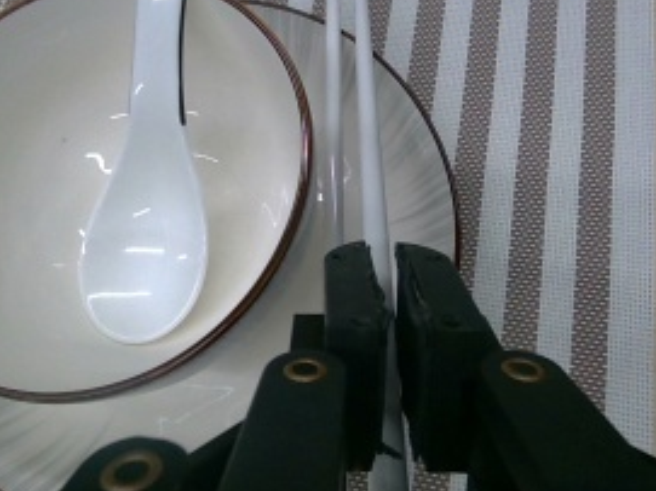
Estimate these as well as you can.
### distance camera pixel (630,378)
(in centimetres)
It's roughly 16.7 cm from the lens.

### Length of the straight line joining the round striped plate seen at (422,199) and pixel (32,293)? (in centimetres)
Estimated: 12.6 cm.

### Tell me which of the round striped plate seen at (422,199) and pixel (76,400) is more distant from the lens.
Looks like the round striped plate seen at (422,199).

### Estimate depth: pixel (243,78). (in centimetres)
About 15.7 cm from the camera.

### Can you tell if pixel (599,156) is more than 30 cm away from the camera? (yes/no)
no

